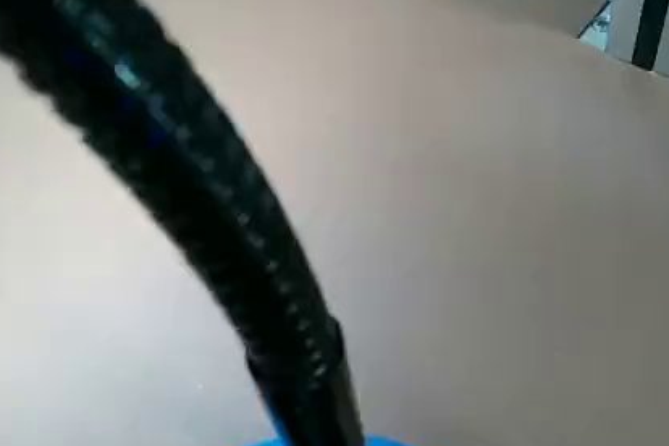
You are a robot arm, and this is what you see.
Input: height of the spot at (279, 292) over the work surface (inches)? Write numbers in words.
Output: six inches
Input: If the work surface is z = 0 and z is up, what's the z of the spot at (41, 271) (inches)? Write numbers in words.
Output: zero inches
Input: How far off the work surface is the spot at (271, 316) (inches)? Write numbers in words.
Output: six inches
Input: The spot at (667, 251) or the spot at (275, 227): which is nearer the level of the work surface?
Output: the spot at (667, 251)
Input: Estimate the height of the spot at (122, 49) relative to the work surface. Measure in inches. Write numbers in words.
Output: seven inches
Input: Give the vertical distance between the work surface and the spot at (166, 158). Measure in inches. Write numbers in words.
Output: six inches
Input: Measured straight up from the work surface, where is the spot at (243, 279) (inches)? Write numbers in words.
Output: six inches
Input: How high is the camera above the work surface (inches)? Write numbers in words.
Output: eight inches
